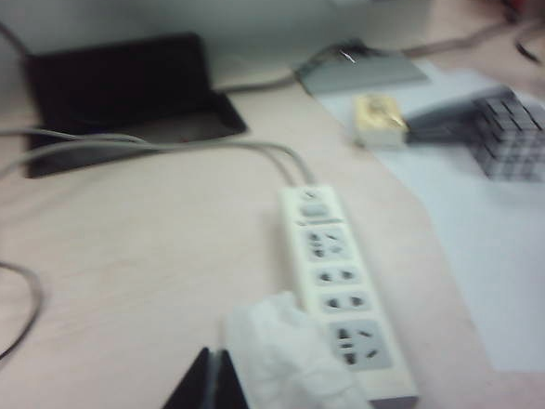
Q1. How far are the tips of the gripper jaws from the button located at <310, 210>?
A1. around 281 mm

